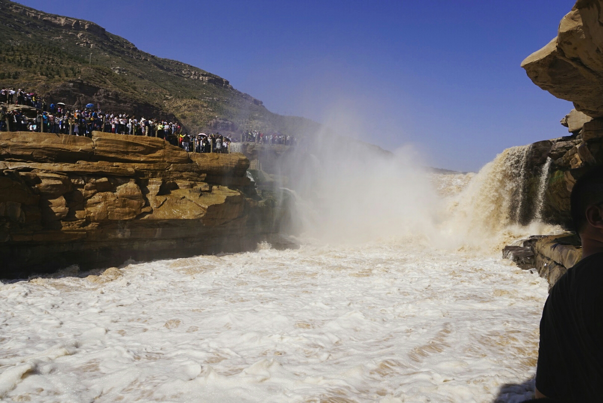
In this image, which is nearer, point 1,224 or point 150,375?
point 150,375

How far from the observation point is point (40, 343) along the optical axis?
5.36 m

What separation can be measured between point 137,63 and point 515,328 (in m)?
59.2

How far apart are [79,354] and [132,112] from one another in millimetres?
31419

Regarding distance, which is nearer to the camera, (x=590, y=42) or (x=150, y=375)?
(x=590, y=42)

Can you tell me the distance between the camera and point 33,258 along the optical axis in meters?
9.47

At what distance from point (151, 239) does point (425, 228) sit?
36.5ft

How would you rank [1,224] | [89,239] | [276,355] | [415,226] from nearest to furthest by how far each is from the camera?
1. [276,355]
2. [1,224]
3. [89,239]
4. [415,226]

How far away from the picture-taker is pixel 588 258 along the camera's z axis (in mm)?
1210

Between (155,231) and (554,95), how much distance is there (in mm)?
10310

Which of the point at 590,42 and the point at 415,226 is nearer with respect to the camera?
the point at 590,42

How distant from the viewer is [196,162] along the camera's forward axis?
12617 millimetres

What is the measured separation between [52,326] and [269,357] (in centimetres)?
413

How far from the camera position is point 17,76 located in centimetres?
2766

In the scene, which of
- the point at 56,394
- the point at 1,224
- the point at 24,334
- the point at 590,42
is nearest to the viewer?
the point at 590,42

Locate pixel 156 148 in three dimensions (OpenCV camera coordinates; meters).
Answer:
(-4.63, -1.69, 11.71)

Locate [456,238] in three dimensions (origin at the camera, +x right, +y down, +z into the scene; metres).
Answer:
(6.28, 1.50, 14.86)

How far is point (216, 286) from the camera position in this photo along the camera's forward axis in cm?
900

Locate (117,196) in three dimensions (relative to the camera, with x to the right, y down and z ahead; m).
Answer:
(-5.22, -0.13, 10.44)

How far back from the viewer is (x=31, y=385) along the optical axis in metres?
3.86

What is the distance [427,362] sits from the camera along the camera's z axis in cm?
401

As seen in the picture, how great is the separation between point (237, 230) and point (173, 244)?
2424mm

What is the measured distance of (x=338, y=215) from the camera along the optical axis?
18.8 m
